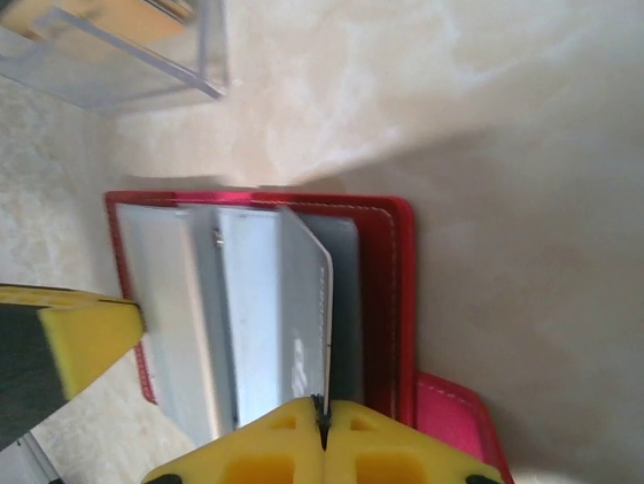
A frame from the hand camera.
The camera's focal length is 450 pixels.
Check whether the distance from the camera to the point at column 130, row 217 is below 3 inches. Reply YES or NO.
NO.
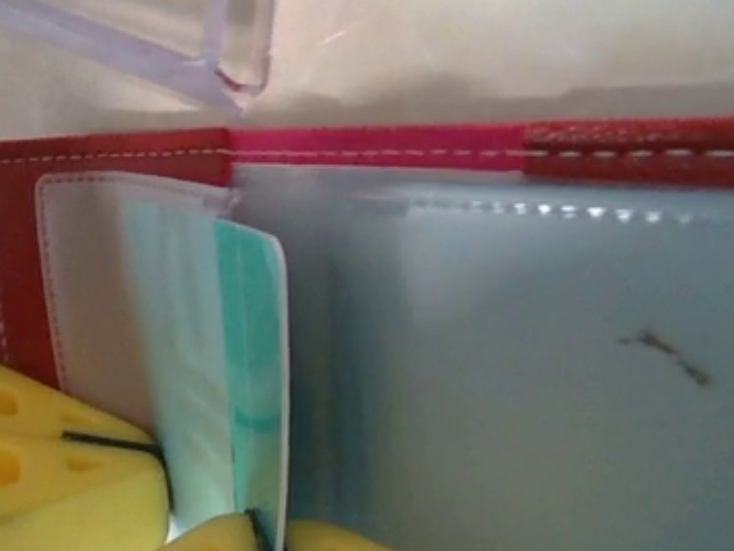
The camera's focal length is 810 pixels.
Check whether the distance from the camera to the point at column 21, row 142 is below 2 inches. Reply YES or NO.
NO.
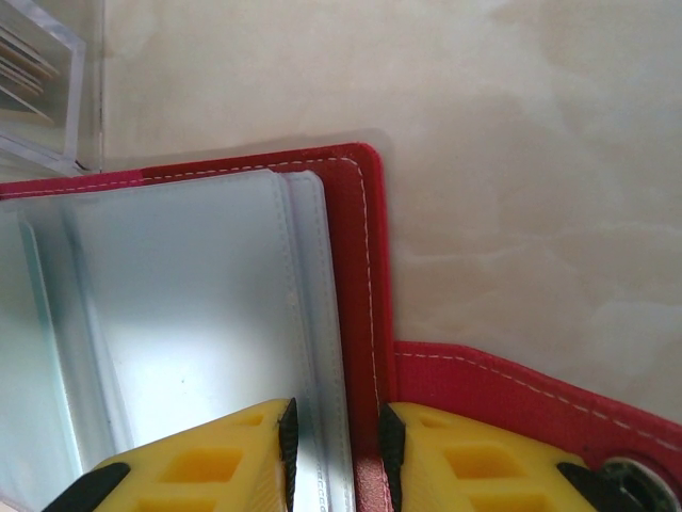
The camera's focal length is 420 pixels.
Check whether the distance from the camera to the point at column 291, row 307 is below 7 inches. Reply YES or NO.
YES.
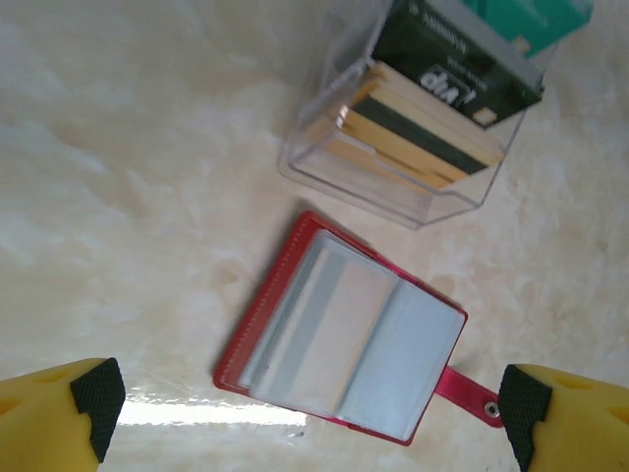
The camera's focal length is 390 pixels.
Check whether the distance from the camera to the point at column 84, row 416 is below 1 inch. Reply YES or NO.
NO.
